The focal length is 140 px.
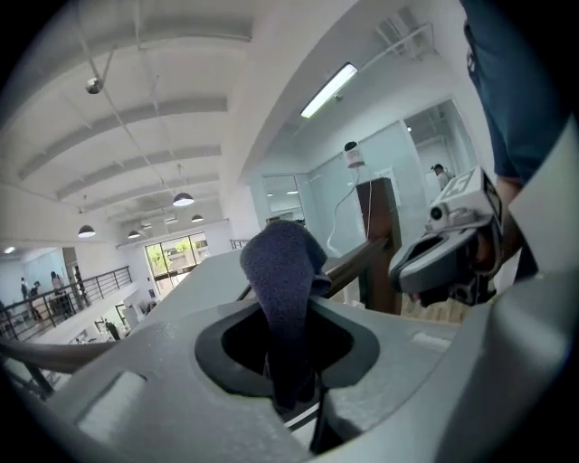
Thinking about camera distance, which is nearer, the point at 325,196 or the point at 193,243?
the point at 325,196

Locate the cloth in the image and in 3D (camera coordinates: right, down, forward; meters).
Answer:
(282,267), at (-0.004, 0.025, 0.089)

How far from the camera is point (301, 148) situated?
3.435 meters

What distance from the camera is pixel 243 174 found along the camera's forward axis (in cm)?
214.3

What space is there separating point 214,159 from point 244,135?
2.625 metres

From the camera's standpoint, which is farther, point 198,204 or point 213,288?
point 198,204

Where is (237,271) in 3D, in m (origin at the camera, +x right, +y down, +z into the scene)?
(-0.645, 0.538, 1.640)

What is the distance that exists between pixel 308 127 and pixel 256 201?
7.410 feet

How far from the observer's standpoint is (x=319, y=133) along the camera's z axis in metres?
2.801

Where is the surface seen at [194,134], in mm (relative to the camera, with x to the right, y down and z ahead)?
(-2144, -2193, 2411)

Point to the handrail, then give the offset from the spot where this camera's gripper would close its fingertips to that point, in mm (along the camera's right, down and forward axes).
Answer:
(357, 263), offset (217, 58, 301)

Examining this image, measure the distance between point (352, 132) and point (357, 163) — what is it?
257.0 cm

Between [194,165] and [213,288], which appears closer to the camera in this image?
[213,288]

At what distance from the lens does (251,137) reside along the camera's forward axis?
143.5 centimetres

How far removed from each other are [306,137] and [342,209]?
2110 mm

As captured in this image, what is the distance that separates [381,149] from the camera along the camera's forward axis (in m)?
1.936

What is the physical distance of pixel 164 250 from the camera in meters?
4.909

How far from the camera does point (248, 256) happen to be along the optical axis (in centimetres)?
9.1

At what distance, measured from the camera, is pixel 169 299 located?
1.213 meters
